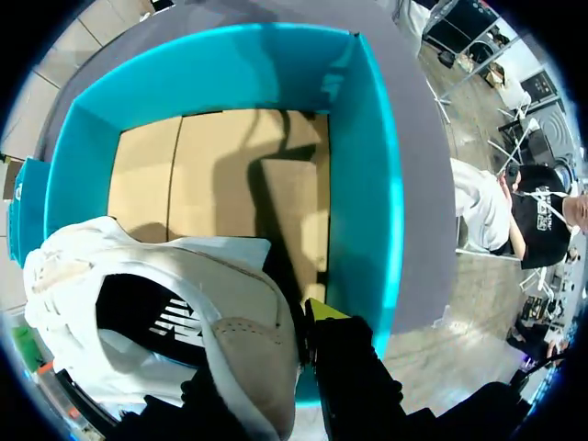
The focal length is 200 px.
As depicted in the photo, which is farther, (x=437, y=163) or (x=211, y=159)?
(x=437, y=163)

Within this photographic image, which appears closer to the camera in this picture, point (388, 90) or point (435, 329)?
point (388, 90)

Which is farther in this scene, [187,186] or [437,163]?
[437,163]

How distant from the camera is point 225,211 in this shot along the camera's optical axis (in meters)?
0.227

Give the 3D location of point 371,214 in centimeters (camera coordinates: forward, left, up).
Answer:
(12.3, -5.3, 0.7)

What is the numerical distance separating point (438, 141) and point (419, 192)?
12.3cm

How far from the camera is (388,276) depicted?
0.099 meters

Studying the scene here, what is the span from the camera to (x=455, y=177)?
261 mm

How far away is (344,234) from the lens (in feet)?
0.593

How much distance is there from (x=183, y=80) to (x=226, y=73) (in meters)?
0.054

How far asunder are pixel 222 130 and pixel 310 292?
0.790 ft

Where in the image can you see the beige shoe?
(166, 304)

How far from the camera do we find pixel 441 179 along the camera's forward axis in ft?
0.821

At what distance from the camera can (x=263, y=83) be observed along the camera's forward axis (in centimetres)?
17.7

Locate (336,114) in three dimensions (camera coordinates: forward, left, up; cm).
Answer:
(19.8, -5.2, 12.9)

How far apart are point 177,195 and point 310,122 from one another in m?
0.202

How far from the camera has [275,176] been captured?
0.231 metres

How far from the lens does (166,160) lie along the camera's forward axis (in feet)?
0.733
